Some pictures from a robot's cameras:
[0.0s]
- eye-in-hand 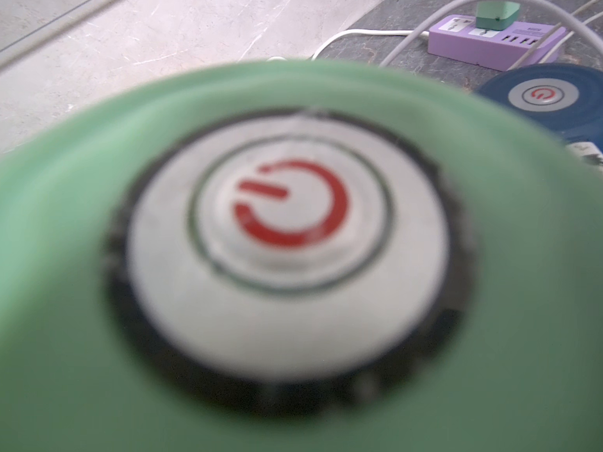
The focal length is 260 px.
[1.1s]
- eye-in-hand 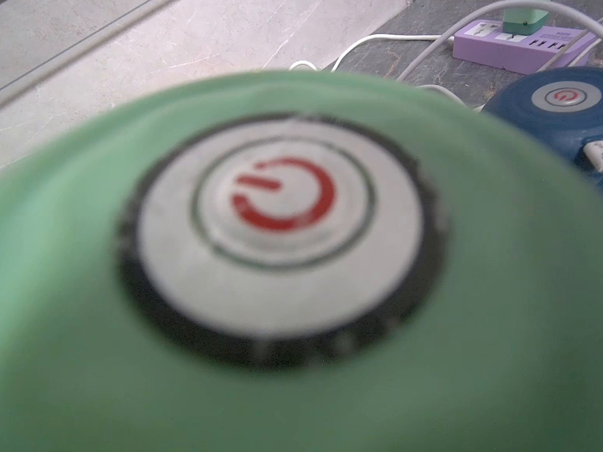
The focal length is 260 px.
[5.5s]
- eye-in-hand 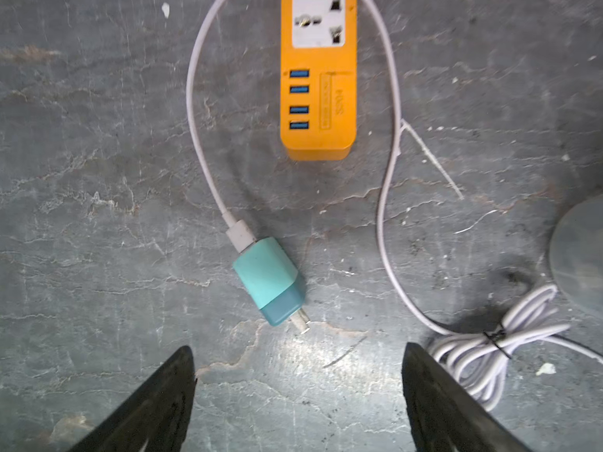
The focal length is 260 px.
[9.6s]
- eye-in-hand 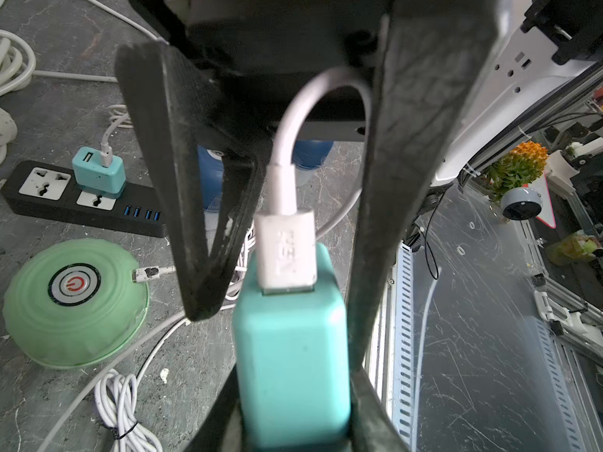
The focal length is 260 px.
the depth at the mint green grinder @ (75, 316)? 0.184 m
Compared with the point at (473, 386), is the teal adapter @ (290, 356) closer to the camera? Yes
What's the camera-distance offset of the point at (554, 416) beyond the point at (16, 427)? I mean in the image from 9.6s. 0.273 m
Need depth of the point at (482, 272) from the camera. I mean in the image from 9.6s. 0.609 m
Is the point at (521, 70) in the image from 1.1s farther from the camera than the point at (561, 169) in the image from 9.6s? No
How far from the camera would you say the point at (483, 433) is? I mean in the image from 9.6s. 0.412 m
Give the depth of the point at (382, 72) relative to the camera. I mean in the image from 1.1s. 0.449 m
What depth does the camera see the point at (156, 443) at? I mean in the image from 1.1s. 0.065 m
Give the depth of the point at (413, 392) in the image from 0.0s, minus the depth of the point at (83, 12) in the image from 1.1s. -0.305 m
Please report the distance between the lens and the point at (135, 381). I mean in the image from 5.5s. 0.208 m
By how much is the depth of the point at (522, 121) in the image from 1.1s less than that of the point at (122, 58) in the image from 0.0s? 0.254 m
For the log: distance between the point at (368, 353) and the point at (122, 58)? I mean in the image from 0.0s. 0.533 m
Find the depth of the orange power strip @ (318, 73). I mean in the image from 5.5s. 0.166 m
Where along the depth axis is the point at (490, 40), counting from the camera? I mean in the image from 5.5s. 0.188 m
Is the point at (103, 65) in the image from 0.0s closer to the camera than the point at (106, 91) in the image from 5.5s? No
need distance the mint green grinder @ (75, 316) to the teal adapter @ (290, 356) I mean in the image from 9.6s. 0.200 m
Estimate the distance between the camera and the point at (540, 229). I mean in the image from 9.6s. 0.870 m
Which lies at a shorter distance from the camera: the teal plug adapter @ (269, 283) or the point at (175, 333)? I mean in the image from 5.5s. The teal plug adapter @ (269, 283)
